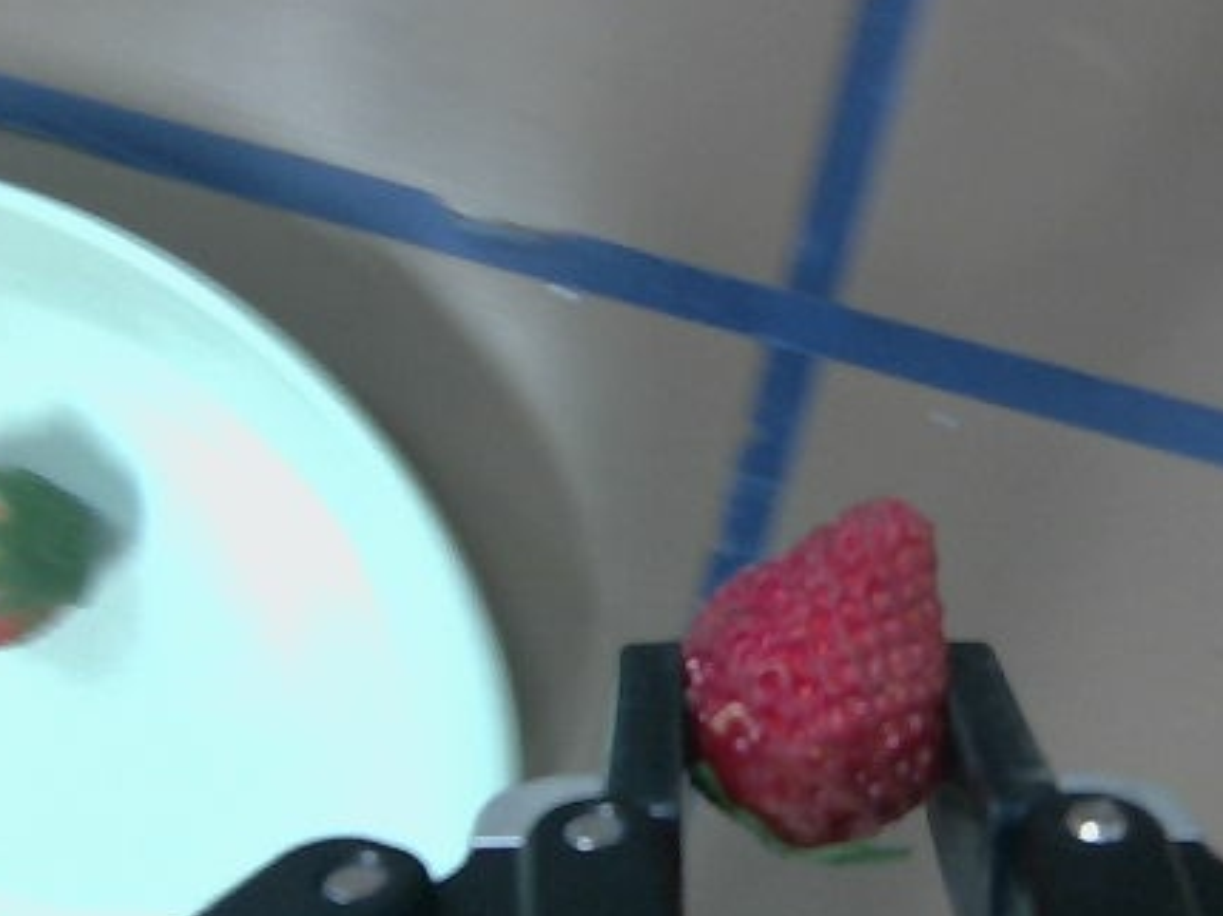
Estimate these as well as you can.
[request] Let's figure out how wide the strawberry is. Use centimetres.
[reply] About 2.7 cm.
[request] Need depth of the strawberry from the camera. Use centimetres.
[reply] Approximately 13.3 cm.
